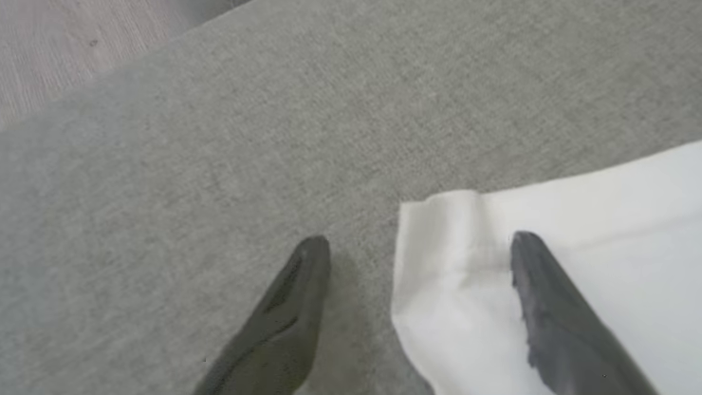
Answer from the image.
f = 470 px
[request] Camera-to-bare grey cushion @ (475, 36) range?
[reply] Maybe 0.128 m.
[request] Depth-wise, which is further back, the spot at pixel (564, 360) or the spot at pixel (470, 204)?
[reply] The spot at pixel (470, 204) is further.
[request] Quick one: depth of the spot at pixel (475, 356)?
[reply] Estimated at 0.091 m.
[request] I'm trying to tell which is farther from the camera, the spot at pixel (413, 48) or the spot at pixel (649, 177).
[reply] The farther one is the spot at pixel (413, 48).
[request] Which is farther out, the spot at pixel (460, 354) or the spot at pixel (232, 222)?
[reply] The farther one is the spot at pixel (232, 222).
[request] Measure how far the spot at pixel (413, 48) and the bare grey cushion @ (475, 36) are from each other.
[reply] My estimate is 0.018 m.
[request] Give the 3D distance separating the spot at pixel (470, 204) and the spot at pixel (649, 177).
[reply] Somewhere around 0.043 m.
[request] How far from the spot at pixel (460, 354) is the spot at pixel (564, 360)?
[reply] I get 0.026 m.
